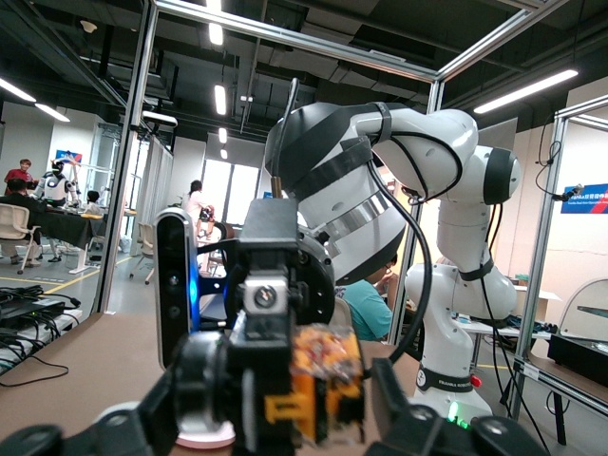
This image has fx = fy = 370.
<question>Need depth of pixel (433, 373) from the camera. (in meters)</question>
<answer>0.861 meters</answer>
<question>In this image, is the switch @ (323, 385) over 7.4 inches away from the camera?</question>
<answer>no</answer>
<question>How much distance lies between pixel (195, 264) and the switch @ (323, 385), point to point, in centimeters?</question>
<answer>14.7 centimeters</answer>
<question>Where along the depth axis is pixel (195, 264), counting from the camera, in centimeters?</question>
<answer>24.7 centimeters</answer>
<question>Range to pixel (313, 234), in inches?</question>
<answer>12.8 inches</answer>
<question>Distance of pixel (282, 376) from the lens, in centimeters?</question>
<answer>12.6 centimeters</answer>
